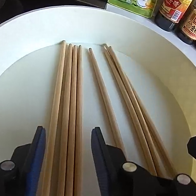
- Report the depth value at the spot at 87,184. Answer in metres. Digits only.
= 0.159
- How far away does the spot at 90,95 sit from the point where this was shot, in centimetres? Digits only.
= 21.6
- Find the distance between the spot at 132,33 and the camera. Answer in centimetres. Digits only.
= 25.3
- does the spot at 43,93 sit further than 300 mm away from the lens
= no
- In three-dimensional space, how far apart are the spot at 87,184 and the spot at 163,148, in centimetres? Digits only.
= 10.1
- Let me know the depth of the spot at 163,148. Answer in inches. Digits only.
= 8.1
